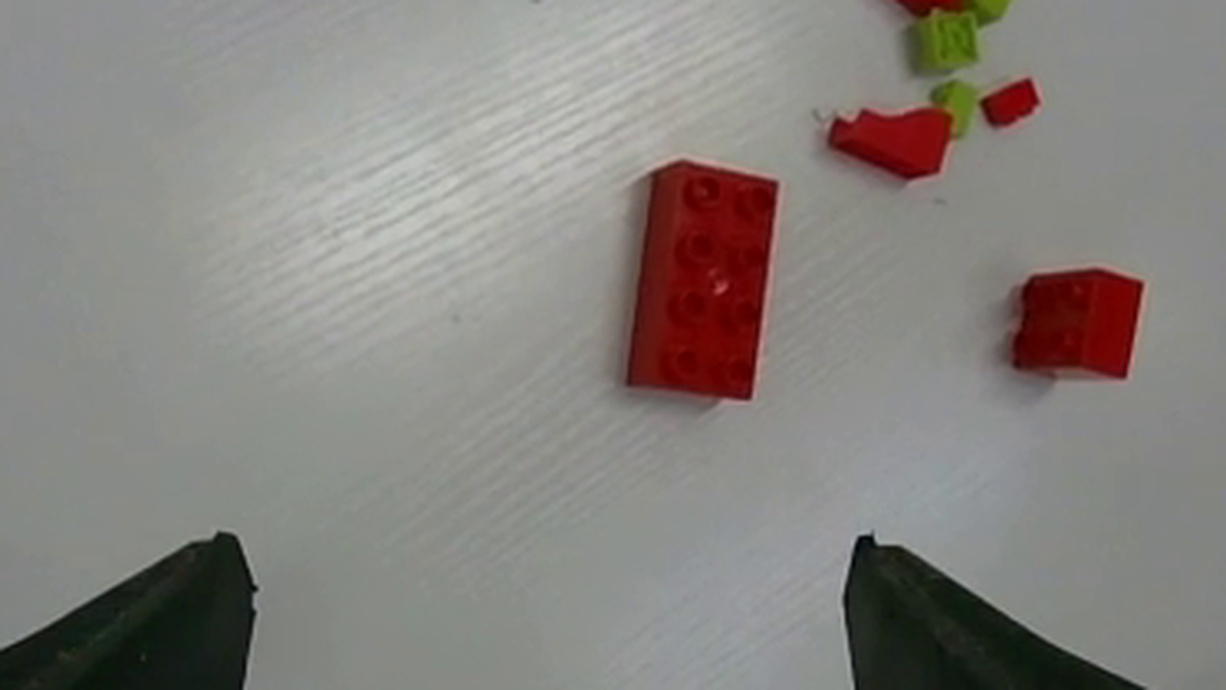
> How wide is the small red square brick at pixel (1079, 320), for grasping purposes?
Roughly 3.6 centimeters.
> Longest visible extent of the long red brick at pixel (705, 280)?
Roughly 6.2 centimeters.
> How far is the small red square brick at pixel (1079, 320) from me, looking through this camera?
Roughly 39.3 centimeters.
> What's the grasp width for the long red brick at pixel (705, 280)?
Roughly 3.6 centimeters.
